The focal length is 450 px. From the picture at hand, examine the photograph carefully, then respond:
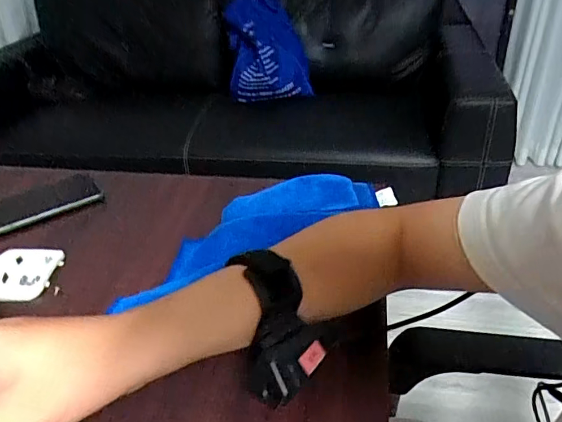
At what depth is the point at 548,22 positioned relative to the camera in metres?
1.628

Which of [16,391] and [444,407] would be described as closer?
[16,391]

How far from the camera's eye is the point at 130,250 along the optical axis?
63.0 centimetres

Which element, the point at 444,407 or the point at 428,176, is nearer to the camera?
the point at 444,407

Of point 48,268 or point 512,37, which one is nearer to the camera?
point 48,268

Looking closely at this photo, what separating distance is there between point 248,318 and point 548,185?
20.9 cm

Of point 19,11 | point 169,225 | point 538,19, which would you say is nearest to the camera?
point 169,225

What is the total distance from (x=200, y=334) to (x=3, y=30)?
214.0 centimetres

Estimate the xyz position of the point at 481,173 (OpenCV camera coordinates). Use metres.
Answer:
(0.600, -0.112, 1.324)

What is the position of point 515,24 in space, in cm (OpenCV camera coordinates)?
(90.6, -71.9, 170.6)

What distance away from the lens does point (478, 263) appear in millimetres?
300

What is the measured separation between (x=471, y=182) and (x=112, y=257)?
1.108 metres

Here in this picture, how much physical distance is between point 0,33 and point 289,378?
2.183 m

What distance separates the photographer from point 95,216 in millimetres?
601

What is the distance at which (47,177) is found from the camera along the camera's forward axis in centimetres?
64.9

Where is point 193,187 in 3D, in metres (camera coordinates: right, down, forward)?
(-0.128, -0.034, 0.662)

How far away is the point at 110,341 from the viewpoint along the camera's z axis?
0.234m

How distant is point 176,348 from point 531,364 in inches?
16.94

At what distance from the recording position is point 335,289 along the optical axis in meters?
0.347

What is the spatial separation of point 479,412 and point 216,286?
966mm

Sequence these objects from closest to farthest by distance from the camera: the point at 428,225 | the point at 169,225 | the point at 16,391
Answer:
the point at 16,391
the point at 428,225
the point at 169,225

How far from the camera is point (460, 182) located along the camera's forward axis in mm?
1364

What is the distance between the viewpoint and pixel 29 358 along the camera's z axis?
0.219 meters
